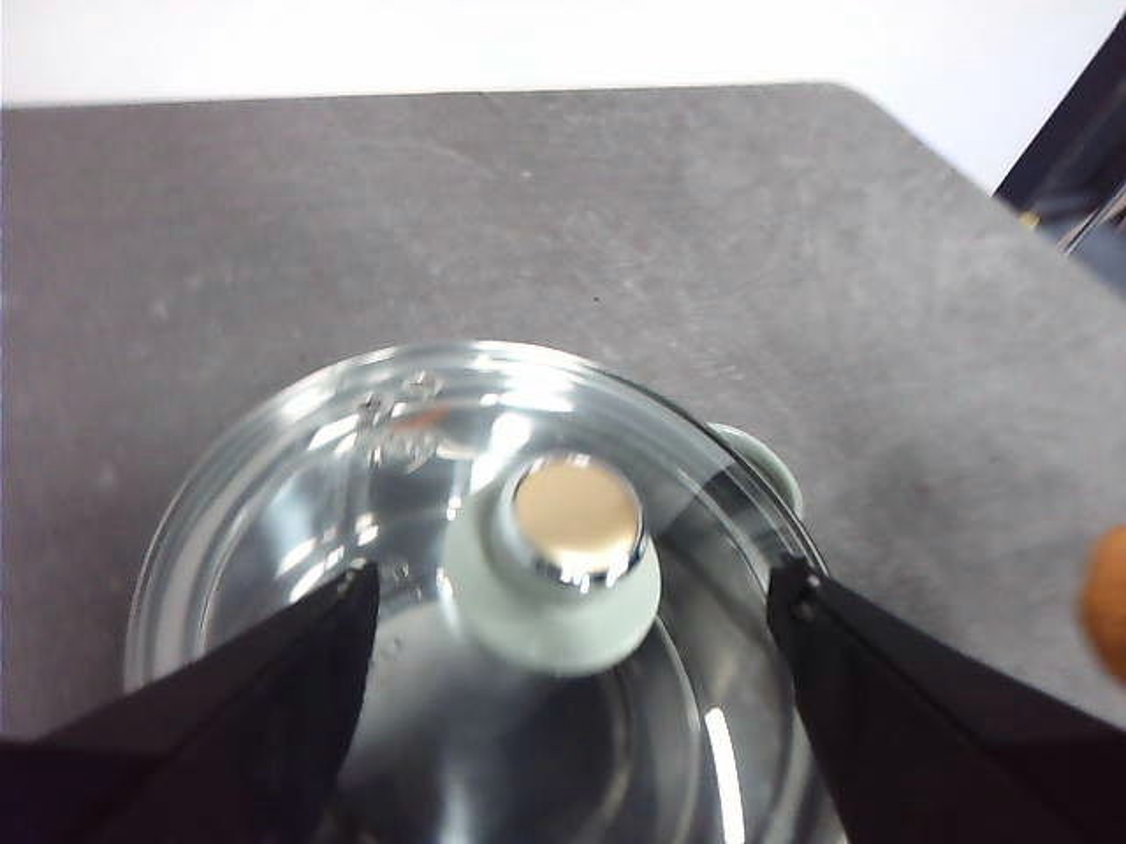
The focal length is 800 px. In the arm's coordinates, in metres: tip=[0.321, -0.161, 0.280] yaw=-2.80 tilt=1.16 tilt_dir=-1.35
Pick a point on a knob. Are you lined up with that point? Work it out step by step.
Knob: pixel (556, 563)
Going straight down, the gripper lands: below the picture
Offset right in the picture ≈ 0.013 m
Offset up in the picture ≈ 0.056 m
Picture right, in the arm's axes = (cos(yaw), sin(yaw)) = (cos(-2.80), sin(-2.80)) = (-0.942, -0.335)
Picture up, in the arm's axes = (-sin(yaw), cos(yaw)) = (0.335, -0.942)
Move = offset right × picture right + offset up × picture up = 0.013 × (-0.942, -0.335) + 0.056 × (0.335, -0.942) = (0.007, -0.057) m
New position = tip + move = (0.321, -0.161) + (0.007, -0.057) = (0.328, -0.218) m
Length of the move = √(0.007² + (-0.057)²) = 0.057 m
Lined up (within 0.02 m)? 0.057 ≥ 0.02, so no
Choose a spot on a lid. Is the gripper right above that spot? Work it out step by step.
Lid: pixel (474, 545)
Going straight down, the gripper lands: below the picture
Offset right in the picture ≈ -0.008 m
Offset up in the picture ≈ 0.074 m
Picture right, in the arm's axes = (cos(yaw), sin(yaw)) = (cos(-2.80), sin(-2.80)) = (-0.942, -0.335)
Picture up, in the arm's axes = (-sin(yaw), cos(yaw)) = (0.335, -0.942)
Move = offset right × picture right + offset up × picture up = -0.008 × (-0.942, -0.335) + 0.074 × (0.335, -0.942) = (0.032, -0.067) m
New position = tip + move = (0.321, -0.161) + (0.032, -0.067) = (0.353, -0.228) m
Length of the move = √(0.032² + (-0.067)²) = 0.074 m
Lined up (within 0.02 m)? 0.074 ≥ 0.02, so no
